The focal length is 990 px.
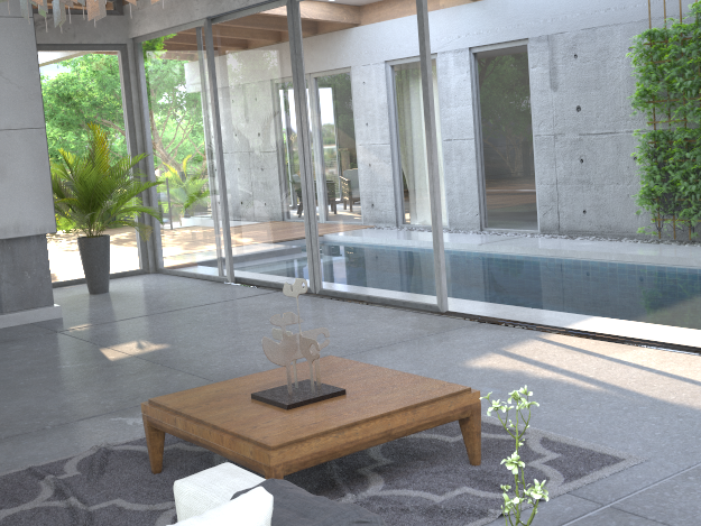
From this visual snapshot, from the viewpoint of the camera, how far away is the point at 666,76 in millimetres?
10445

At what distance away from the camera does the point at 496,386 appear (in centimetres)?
556

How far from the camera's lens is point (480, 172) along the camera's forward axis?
13.4 metres

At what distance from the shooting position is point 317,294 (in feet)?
30.4

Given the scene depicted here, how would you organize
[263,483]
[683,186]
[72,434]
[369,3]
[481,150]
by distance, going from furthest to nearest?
[481,150] → [683,186] → [369,3] → [72,434] → [263,483]

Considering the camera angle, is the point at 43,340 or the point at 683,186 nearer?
the point at 43,340

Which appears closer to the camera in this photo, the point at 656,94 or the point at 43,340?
the point at 43,340

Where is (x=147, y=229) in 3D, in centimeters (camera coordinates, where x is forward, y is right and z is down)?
(1043, -209, -35)

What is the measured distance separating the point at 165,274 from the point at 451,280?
365 cm

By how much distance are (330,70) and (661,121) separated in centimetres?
392

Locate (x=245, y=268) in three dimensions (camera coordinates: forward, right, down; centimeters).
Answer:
(1040, -109, 6)

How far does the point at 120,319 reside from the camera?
29.1 ft

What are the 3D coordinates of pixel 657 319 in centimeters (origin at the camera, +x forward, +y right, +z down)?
(726, 228, 42)

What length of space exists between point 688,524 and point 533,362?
2.55 meters

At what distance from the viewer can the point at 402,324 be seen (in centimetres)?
755

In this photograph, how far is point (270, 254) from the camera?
9.94 meters

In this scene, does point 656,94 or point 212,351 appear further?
point 656,94

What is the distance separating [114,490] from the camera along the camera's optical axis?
4.40 metres

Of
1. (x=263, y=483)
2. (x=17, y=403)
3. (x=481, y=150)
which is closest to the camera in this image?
(x=263, y=483)

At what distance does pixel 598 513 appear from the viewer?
3.67 meters

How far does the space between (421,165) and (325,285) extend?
1850 millimetres

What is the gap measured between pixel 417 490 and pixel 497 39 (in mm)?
9582

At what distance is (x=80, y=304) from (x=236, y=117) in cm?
240
